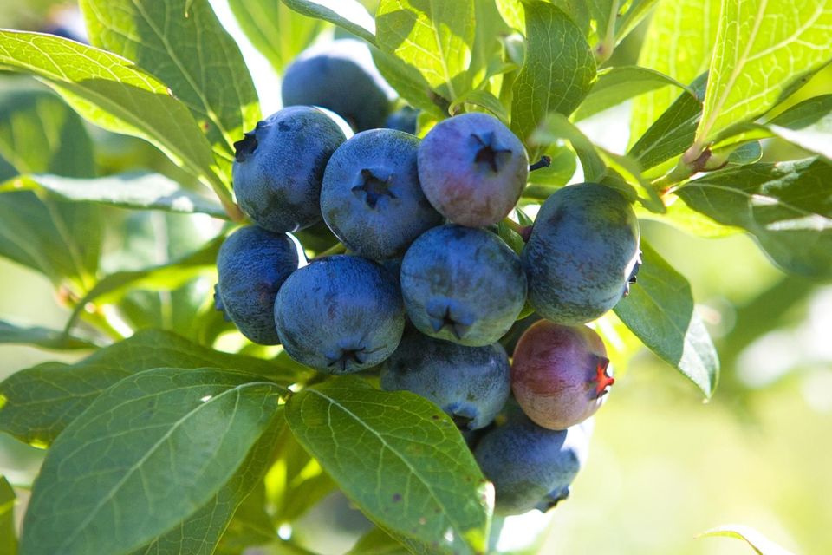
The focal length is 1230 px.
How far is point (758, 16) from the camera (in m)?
0.139
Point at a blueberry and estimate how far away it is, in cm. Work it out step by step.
Position in the image: (581, 254)
Edges: (559, 322), (602, 186)
Apparent span = √((602 − 559)² + (322 − 186)²) = 143 px
Real span ≈ 1.6 cm
Depth = focal length × real span ÷ apparent span = 1230 × 1.6 ÷ 143 = 13.8 cm
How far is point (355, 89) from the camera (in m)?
0.179
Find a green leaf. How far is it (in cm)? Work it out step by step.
Position in the image: (670, 321)
Edges: (642, 239), (711, 394)
Apparent span = √((711 − 642)² + (394 − 239)²) = 170 px
Real span ≈ 2.2 cm
Depth = focal length × real span ÷ apparent span = 1230 × 2.2 ÷ 170 = 15.9 cm
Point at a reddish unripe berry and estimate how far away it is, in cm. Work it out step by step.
Position in the image: (560, 374)
Edges: (559, 324), (561, 429)
Apparent span = √((561 − 559)² + (429 − 324)²) = 105 px
Real span ≈ 1.3 cm
Depth = focal length × real span ÷ apparent span = 1230 × 1.3 ÷ 105 = 15.2 cm
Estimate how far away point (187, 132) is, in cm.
16.2
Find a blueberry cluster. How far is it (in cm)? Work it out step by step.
Position in the image: (430, 270)
Edges: (260, 124), (593, 412)
Apparent span = √((593 − 260)² + (412 − 124)²) = 440 px
Real span ≈ 5.1 cm
Depth = focal length × real span ÷ apparent span = 1230 × 5.1 ÷ 440 = 14.3 cm
